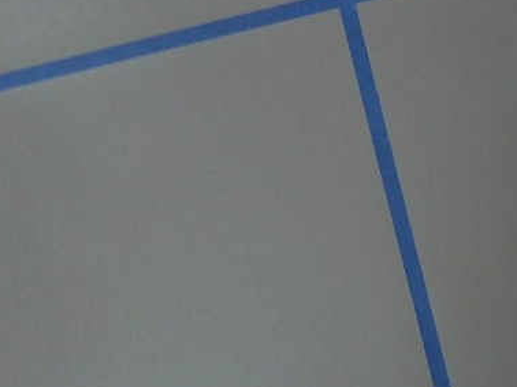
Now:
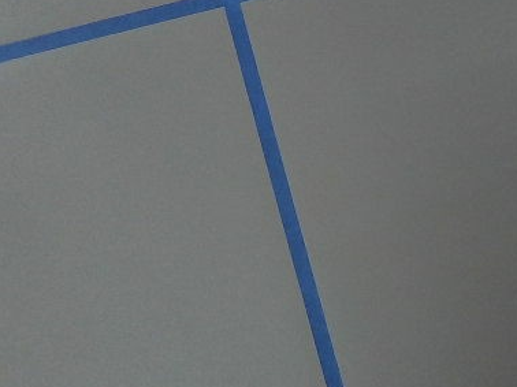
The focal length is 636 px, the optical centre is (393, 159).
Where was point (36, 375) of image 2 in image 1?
[151, 371]
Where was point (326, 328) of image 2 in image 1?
[435, 340]
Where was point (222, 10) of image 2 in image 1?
[337, 11]
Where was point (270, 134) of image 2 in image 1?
[384, 141]
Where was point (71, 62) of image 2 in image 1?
[187, 63]
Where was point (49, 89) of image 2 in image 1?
[165, 90]
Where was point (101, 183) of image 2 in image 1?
[215, 187]
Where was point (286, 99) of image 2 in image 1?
[401, 105]
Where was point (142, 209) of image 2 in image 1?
[255, 214]
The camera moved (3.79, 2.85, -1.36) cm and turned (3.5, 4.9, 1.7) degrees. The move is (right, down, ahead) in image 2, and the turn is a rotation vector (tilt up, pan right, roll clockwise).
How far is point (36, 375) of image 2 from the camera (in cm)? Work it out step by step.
Match in image 1: (151, 371)
Lens distortion: small
With the camera's turn undone = (151, 371) rotated by (-3.5, -4.9, -1.7) degrees = (87, 433)
Shift in y = 433 - 375 = 58 px
Pixels from centre = 433 - 159 = 274 px
Depth = (focal length * move down - pixels from centre * move ahead) / shift = (636 * 2.85 - 274 * (-1.36)) / 58 = (1812.6 - (-372.64)) / 58 = 2185.24 / 58 = 37.7 cm
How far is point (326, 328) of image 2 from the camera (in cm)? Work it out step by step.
Match in image 1: (435, 340)
Lens distortion: small
With the camera's turn undone = (435, 340) rotated by (-3.5, -4.9, -1.7) degrees = (387, 382)
Shift in x = 387 - 326 = 61 px
Pixels from centre = 387 - 393 = -6 px
Depth = (focal length * move right - pixels from centre * move ahead) / shift = (636 * 3.79 - (-6) * (-1.36)) / 61 = (2410.44 - 8.16) / 61 = 2402.28 / 61 = 39.4 cm
